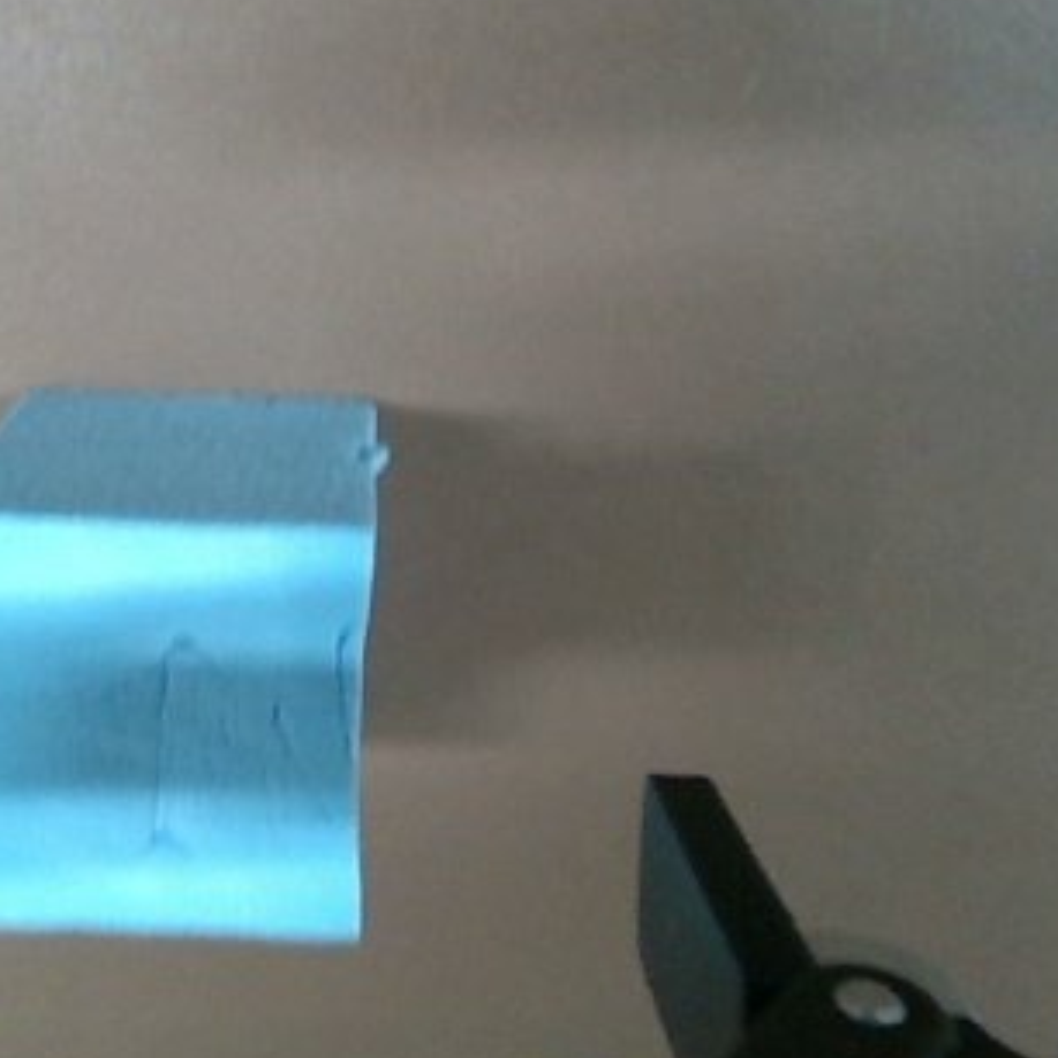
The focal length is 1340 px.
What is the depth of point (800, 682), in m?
0.229
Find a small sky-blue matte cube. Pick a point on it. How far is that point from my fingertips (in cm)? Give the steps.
Where the fingertips would meet: at (248, 853), depth ≈ 16.4 cm
Small sky-blue matte cube: at (150, 672), depth ≈ 16.9 cm
Ahead = object depth - fingertip depth = 16.9 - 16.4 = 0.5 cm
Right of the fingertips ≈ -1.3 cm
Down from the fingertips ≈ -2.1 cm
Distance = √(ahead² + right² + down²) = √(0.5² + (-1.3)² + (-2.1)²) = 2.5 cm
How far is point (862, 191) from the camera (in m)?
0.210
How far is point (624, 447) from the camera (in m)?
0.220
